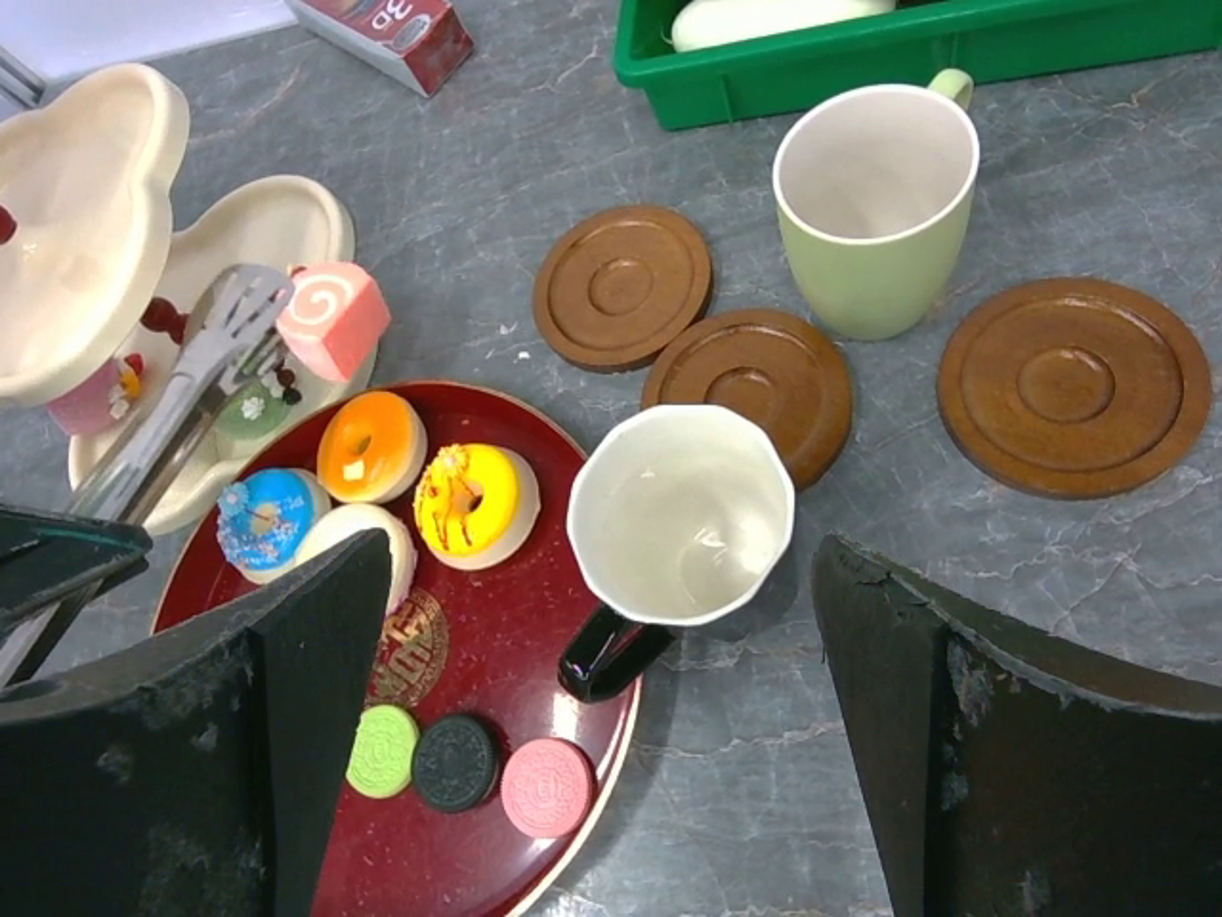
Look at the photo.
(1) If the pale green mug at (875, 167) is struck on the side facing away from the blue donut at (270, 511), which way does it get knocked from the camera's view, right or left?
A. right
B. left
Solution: B
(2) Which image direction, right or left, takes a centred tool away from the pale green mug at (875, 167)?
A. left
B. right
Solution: A
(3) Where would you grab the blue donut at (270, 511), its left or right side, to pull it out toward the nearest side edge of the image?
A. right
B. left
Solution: B
